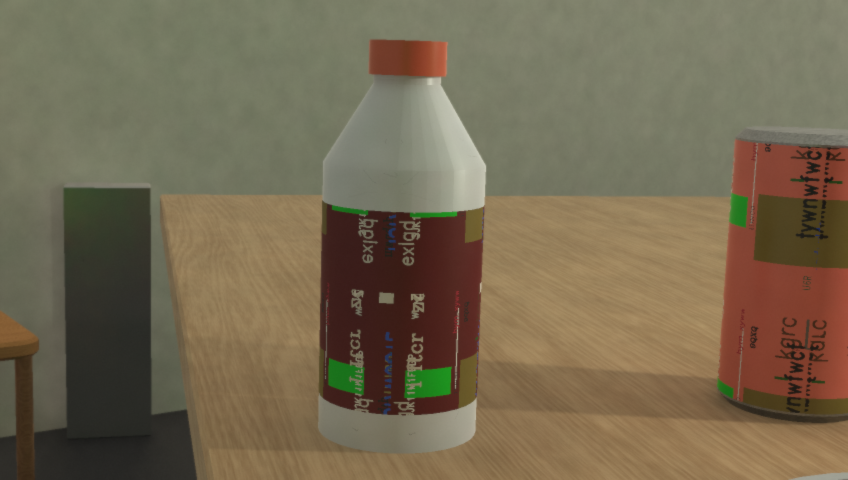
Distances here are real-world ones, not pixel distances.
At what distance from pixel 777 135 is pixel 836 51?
4215 mm

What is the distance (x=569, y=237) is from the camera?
1.006m

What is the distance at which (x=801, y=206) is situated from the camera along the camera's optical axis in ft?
1.577

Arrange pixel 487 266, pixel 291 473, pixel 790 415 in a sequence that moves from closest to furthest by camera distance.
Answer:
pixel 291 473 → pixel 790 415 → pixel 487 266

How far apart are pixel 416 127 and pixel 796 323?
0.184 meters

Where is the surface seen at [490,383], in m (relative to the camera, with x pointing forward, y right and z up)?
(0.541, 0.031, -0.066)

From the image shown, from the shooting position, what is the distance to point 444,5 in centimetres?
336.6

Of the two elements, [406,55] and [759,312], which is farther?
[759,312]

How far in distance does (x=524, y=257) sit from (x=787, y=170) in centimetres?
42.2

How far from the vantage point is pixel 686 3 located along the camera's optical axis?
12.852 feet

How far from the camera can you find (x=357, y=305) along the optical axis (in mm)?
436

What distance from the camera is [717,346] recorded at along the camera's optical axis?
2.059 ft

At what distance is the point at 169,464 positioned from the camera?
8.758 feet

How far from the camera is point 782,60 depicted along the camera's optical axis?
4.235 m

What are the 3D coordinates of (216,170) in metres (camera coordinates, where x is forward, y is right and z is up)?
(3.036, -0.539, 0.181)

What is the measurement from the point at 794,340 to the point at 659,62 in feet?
11.523

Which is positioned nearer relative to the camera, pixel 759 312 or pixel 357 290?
pixel 357 290

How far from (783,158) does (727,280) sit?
2.49 inches

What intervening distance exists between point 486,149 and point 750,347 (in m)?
3.044

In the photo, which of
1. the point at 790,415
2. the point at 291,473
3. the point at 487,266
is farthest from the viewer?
the point at 487,266

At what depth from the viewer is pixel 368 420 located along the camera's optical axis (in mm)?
440

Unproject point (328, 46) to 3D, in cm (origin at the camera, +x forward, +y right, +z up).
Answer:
(317.0, -25.9, 52.5)
